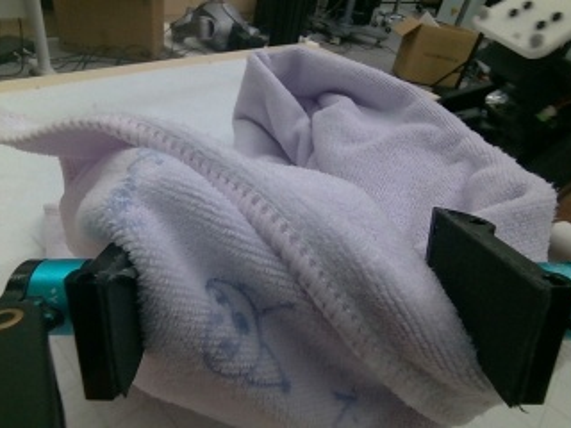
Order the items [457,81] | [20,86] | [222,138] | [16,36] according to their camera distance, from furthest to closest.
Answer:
[457,81] → [16,36] → [20,86] → [222,138]

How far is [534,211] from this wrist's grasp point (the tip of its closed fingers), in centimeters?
7.5

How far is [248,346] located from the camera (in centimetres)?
8.3

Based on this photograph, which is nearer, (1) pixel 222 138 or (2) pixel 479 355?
(2) pixel 479 355

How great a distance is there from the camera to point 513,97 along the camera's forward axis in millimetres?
220

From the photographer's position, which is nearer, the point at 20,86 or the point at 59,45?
the point at 20,86

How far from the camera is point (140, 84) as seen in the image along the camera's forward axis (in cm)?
38.2

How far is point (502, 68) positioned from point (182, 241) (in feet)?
0.694

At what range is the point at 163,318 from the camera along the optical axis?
0.078m

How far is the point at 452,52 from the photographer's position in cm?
259.7

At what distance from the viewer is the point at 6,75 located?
1662 mm

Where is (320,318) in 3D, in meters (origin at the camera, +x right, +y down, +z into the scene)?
(0.007, 0.023, 0.085)

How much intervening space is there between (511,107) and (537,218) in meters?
0.124

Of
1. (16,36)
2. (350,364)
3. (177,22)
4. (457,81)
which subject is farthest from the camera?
(457,81)

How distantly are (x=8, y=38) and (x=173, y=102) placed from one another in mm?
2147

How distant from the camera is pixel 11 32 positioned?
1.848 m

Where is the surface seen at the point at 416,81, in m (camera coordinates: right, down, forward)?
(0.900, -0.919, 2.732)

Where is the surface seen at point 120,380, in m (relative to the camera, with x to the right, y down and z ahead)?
(-0.031, 0.031, 0.070)

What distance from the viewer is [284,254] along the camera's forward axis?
8.2cm

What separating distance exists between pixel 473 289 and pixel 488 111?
0.187m

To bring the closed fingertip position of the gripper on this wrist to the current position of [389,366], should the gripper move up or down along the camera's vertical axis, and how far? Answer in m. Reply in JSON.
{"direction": "down", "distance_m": 0.026}

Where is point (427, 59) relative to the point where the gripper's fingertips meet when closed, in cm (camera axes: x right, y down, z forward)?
(94.0, -103.9, 253.1)

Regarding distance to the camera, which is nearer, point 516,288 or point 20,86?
point 516,288

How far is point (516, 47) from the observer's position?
20.3 centimetres

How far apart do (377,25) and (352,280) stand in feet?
14.091

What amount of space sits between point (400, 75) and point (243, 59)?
2.505 meters

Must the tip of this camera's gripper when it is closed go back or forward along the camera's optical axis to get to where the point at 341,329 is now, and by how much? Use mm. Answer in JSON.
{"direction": "back", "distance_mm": 31}
